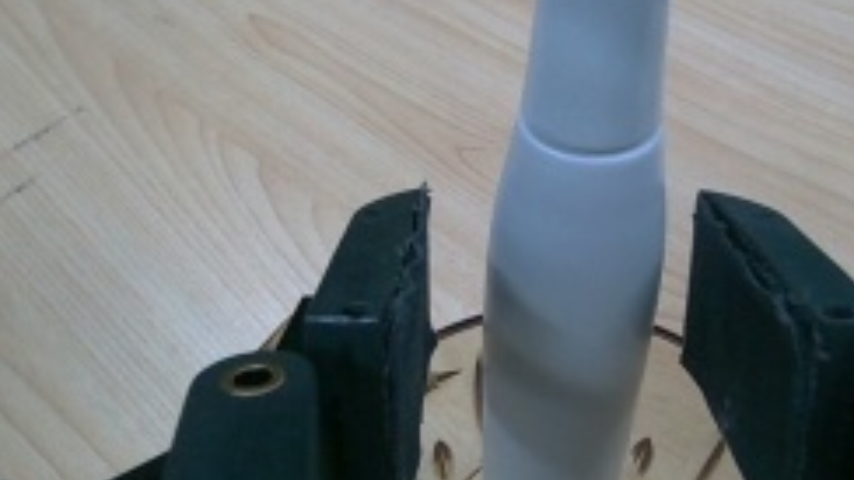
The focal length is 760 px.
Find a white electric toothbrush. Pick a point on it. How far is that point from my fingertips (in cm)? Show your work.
Where the fingertips would meet: at (555, 247), depth ~ 11.2 cm
White electric toothbrush: at (582, 197), depth ~ 8.5 cm
Forward = object depth - fingertip depth = 8.5 - 11.2 = -2.7 cm
Right of the fingertips ~ 0.1 cm
Down from the fingertips ~ -0.7 cm
Total distance = sqrt(forward**2 + right**2 + down**2) = sqrt((-2.7)**2 + 0.1**2 + (-0.7)**2) = 2.8 cm
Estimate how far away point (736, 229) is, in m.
0.090
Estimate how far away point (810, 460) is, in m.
0.072
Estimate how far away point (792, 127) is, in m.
0.289
